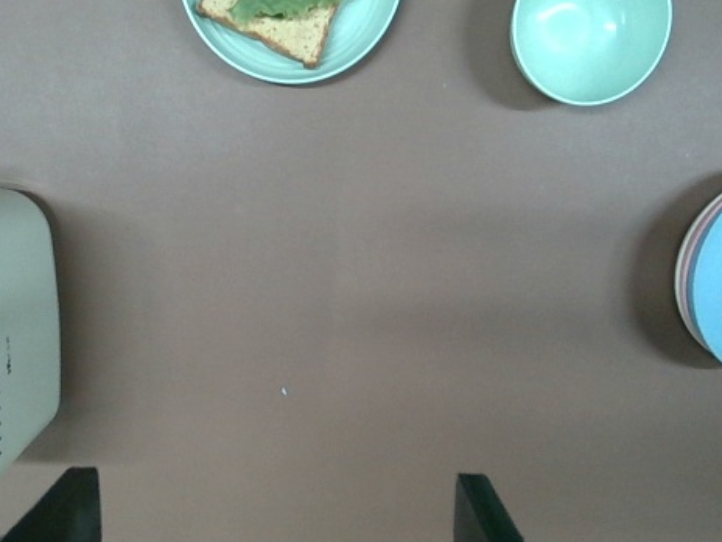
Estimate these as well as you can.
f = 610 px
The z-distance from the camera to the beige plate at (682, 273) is 59.5 centimetres.
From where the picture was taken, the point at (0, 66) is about 53.5 centimetres away.
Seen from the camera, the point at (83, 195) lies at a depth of 56.4 centimetres.
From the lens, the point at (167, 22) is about 54.0 centimetres away.
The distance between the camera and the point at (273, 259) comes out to 59.0 centimetres.
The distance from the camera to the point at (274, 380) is 61.4 centimetres.
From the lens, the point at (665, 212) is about 61.1 centimetres away.
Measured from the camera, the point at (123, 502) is 62.8 centimetres away.
